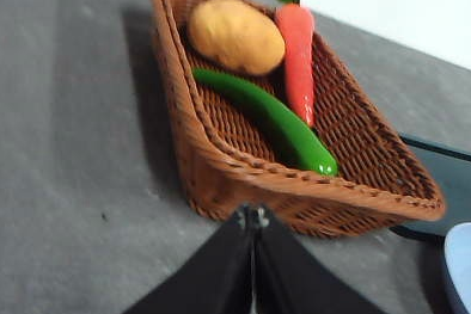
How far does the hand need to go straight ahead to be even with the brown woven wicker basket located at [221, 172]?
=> The brown woven wicker basket located at [221, 172]: 146 millimeters.
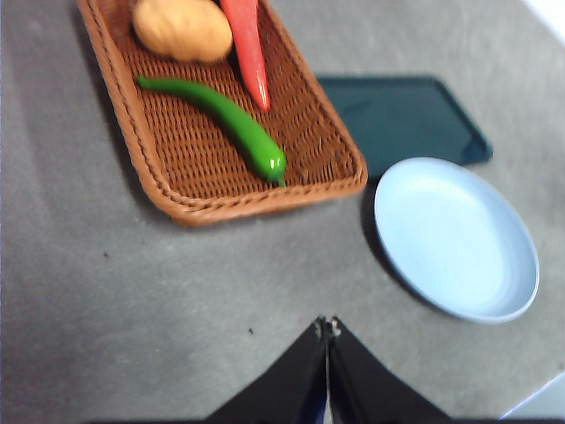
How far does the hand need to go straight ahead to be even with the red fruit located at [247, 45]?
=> The red fruit located at [247, 45]: 393 millimeters.
